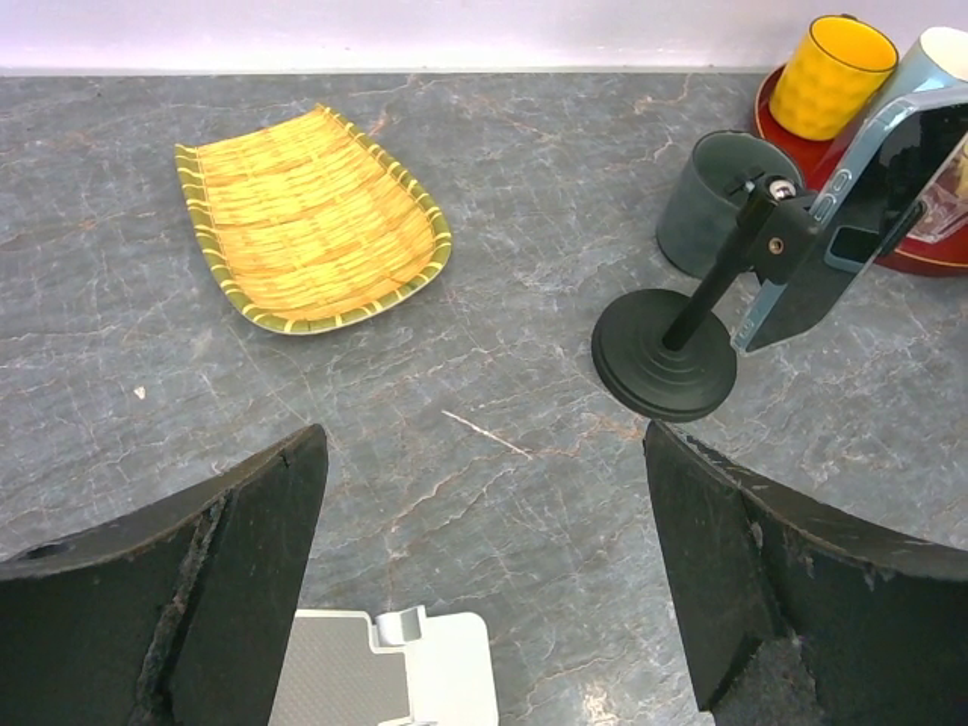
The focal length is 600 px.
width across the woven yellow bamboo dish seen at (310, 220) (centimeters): 17
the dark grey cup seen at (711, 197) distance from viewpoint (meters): 0.43
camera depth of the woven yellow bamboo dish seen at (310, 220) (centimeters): 47
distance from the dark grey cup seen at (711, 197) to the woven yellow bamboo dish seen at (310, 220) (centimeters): 31
